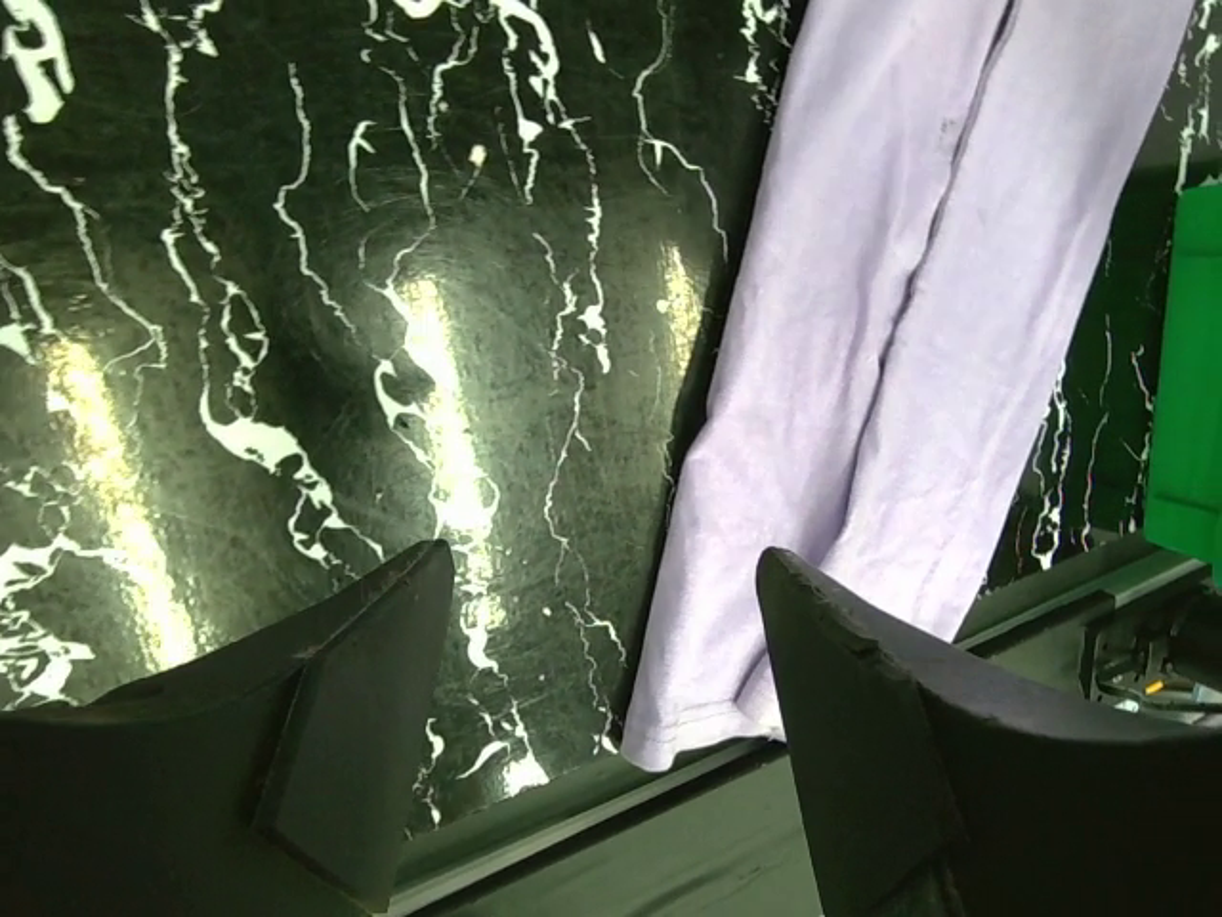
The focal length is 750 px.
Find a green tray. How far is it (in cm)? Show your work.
Pixel: (1186, 449)
Edges: (1183, 191), (1183, 553)
Size in the image = 553 − 191 = 362 px
Physical size ≈ 21.6 cm
Distance = focal length × physical size ÷ size in the image = 750 × 21.6 ÷ 362 = 44.8 cm
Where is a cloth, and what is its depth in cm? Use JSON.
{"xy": [957, 142], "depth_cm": 33.0}
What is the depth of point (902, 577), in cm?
38.9
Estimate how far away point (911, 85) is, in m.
0.313
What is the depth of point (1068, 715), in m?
0.067
